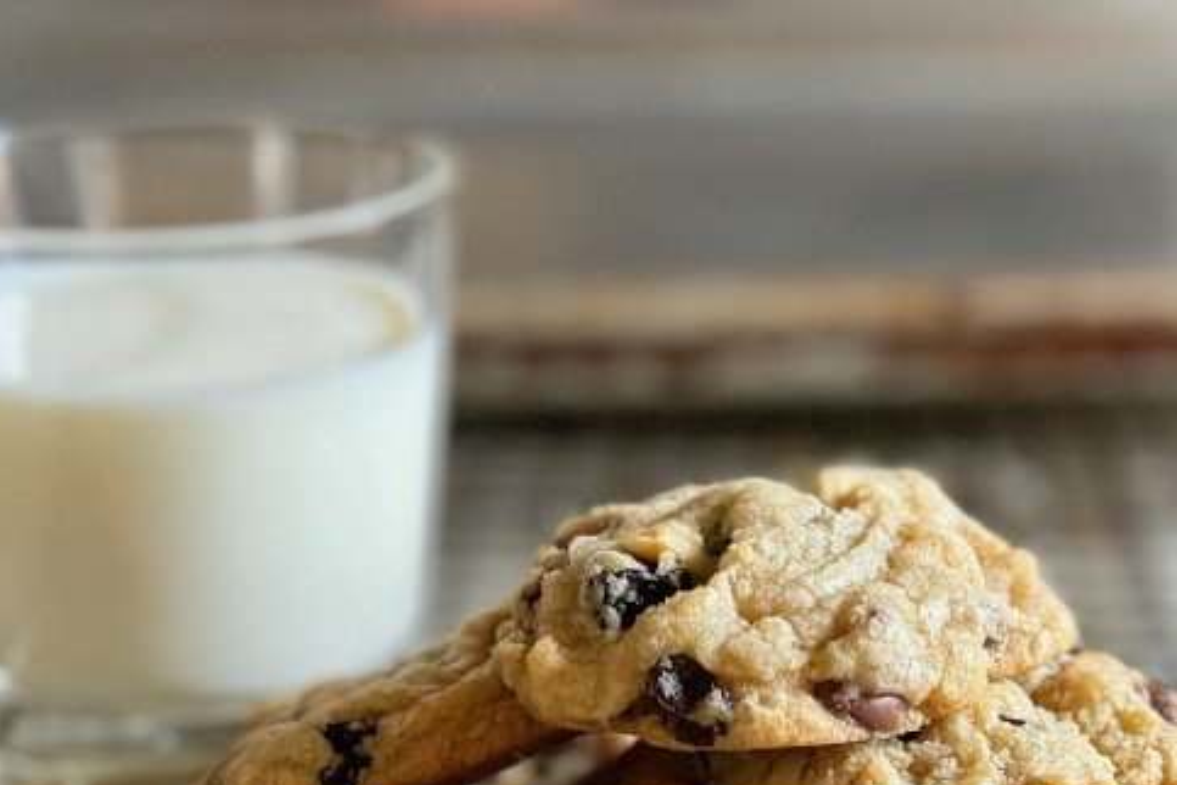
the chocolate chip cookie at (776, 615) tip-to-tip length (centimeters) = 5.9
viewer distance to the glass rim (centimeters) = 42.9
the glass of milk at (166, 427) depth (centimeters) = 42.6
